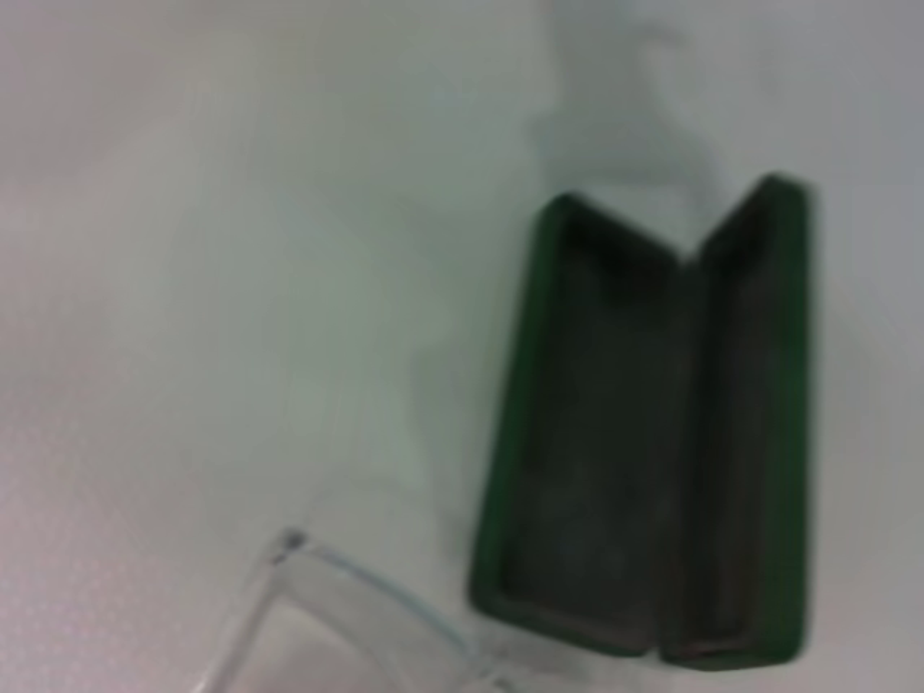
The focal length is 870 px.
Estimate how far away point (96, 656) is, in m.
0.223
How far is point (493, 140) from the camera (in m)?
0.334
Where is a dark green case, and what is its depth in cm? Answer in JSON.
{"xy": [646, 501], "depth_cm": 32.5}
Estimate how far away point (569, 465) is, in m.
0.311
